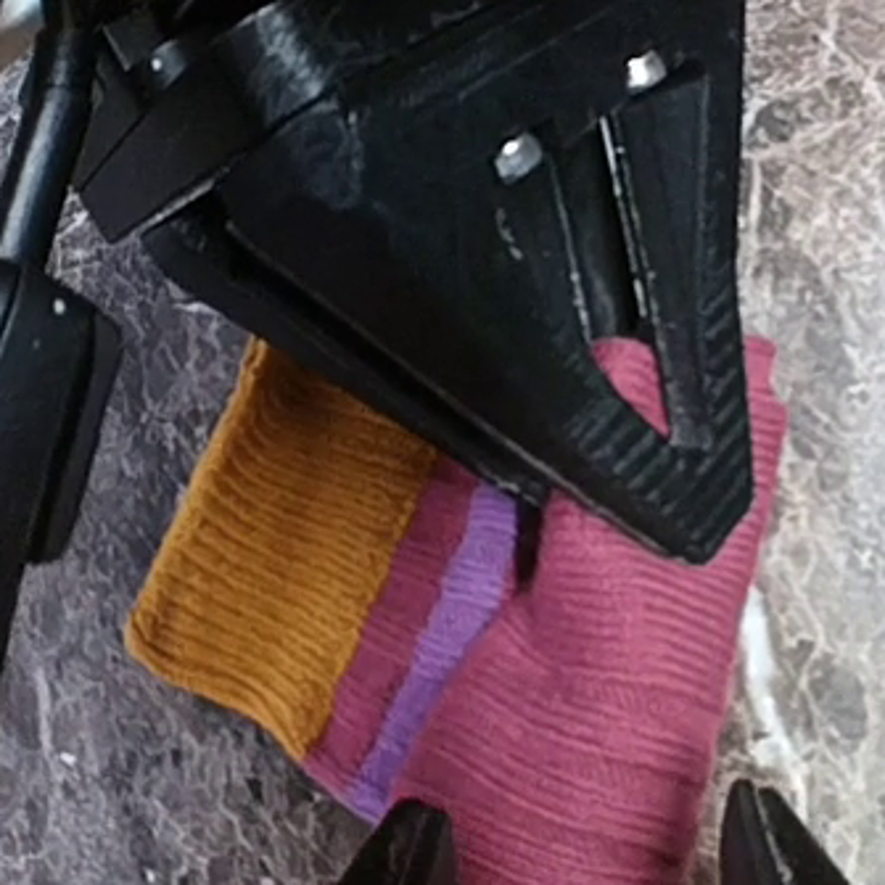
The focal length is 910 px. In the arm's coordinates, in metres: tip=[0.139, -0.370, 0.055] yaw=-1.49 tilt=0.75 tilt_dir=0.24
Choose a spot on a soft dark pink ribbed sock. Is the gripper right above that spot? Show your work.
Soft dark pink ribbed sock: at (569, 746)
Where the gripper would land: (600, 806)
Gap right in the image: about -0.003 m
Gap up in the image: about 0.007 m
Image right, in the arm's axes = (cos(yaw), sin(yaw)) = (cos(-1.49), sin(-1.49)) = (0.081, -0.997)
Image up, in the arm's axes = (-sin(yaw), cos(yaw)) = (0.997, 0.081)
Move = gap right * image right + gap up * image up = -0.003 * (0.081, -0.997) + 0.007 * (0.997, 0.081) = (0.007, 0.004) m
Goal = tip + move = (0.139, -0.370) + (0.007, 0.004) = (0.146, -0.366) m
Length of the move = sqrt(0.007^2 + 0.004^2) = 0.008 m
Lined up (within 0.02 m)? 0.008 < 0.02, so yes
